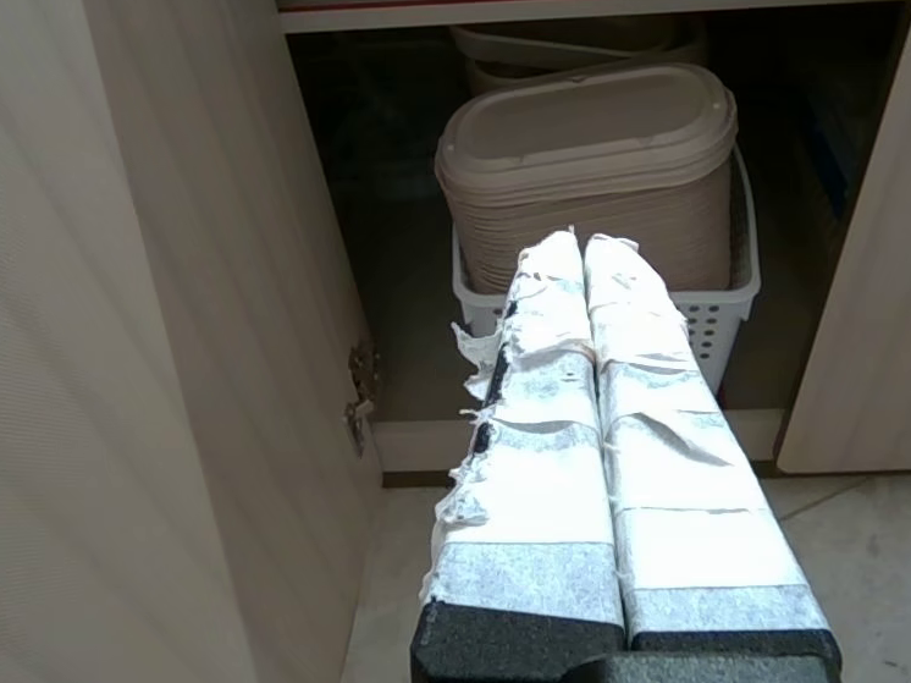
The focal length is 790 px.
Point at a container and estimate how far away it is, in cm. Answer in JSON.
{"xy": [592, 153], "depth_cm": 58.5}
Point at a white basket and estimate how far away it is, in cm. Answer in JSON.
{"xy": [717, 309], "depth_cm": 65.4}
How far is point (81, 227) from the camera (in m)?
0.329
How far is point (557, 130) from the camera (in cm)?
61.6
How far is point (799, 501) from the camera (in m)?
0.802
